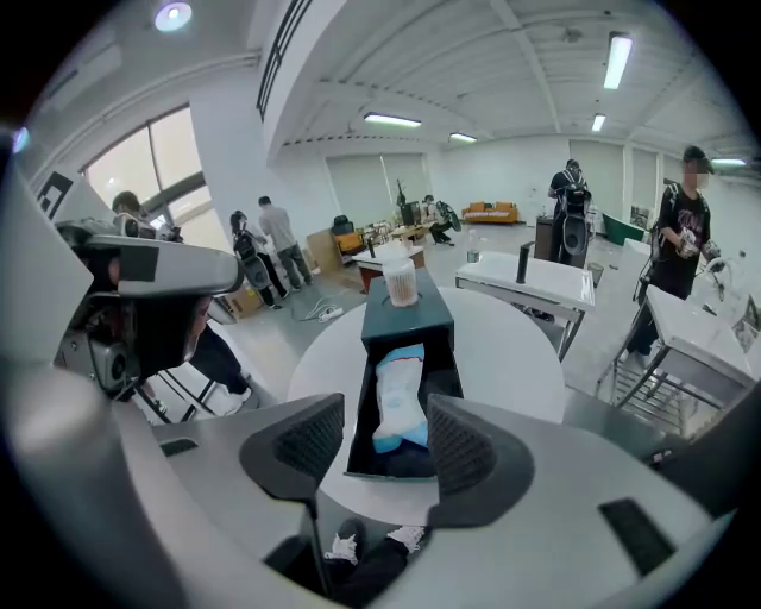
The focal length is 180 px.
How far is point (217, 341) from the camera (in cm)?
109.9
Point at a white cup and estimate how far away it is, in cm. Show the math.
Pixel: (398, 282)
Edge pixels: (387, 285), (415, 278)
Apparent size = √((415 − 387)² + (285 − 278)²) = 29 px
Real size ≈ 5.3 cm
Distance = focal length × real size / apparent size = 180 × 5.3 / 29 = 32.9 cm
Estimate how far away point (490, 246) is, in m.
3.78
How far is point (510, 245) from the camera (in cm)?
358.9
